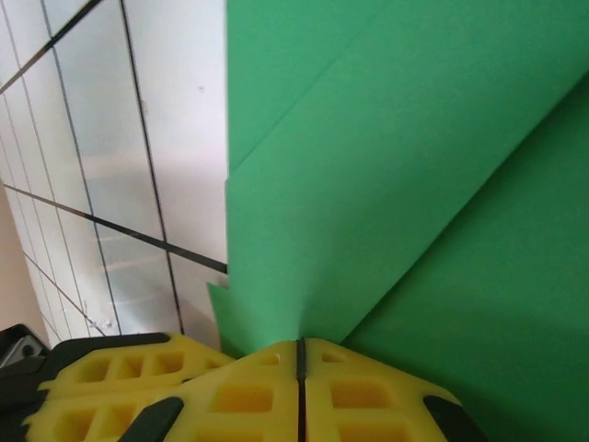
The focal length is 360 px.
| range to the spot at column 288, row 248 | 92 mm |
| range to the spot at column 402, row 404 | 61 mm |
| range to the spot at column 422, row 197 | 62 mm |
